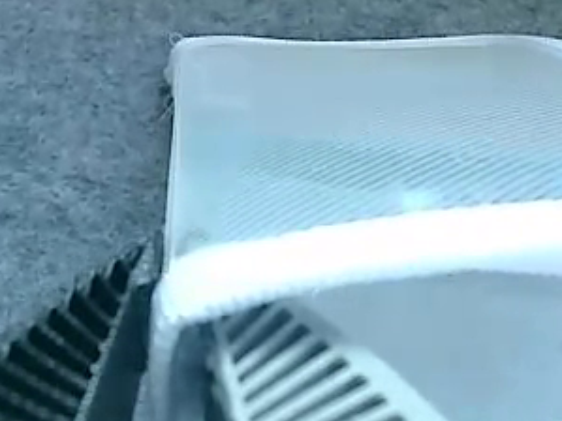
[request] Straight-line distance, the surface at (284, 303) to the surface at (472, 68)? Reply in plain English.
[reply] Straight-line distance, the surface at (284, 303) to the surface at (472, 68): 23.0 cm.
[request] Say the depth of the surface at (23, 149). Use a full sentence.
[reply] The range from the camera to the surface at (23, 149) is 27.6 cm.
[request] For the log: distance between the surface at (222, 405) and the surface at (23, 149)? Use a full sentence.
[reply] The 3D distance between the surface at (222, 405) and the surface at (23, 149) comes to 19.6 cm.
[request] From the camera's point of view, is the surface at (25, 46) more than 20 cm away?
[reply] yes
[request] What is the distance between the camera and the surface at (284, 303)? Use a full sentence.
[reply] In camera coordinates, the surface at (284, 303) has a depth of 11.3 cm.
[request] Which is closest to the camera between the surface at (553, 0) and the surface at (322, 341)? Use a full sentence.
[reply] Between the surface at (553, 0) and the surface at (322, 341), the lens is nearest to the surface at (322, 341).
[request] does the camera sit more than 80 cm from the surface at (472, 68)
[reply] no
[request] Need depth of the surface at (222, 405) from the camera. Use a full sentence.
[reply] The picture puts the surface at (222, 405) at a depth of 10.1 cm.
